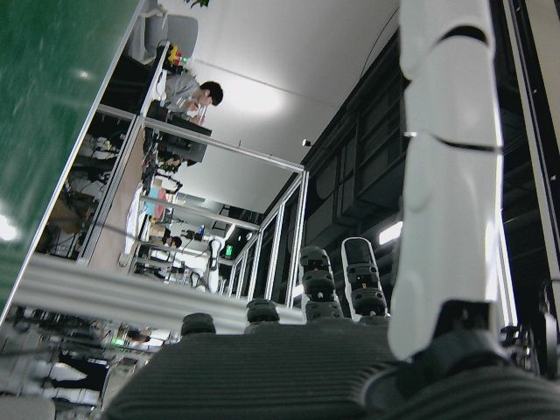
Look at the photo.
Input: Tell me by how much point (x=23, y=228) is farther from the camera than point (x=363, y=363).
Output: 0.241 m
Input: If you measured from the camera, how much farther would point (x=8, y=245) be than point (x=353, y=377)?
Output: 0.229 m
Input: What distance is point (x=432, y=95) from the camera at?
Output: 0.091 m
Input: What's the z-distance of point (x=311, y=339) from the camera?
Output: 0.105 m
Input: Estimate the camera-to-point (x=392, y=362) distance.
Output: 0.092 m
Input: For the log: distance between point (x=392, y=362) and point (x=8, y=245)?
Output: 0.331 m
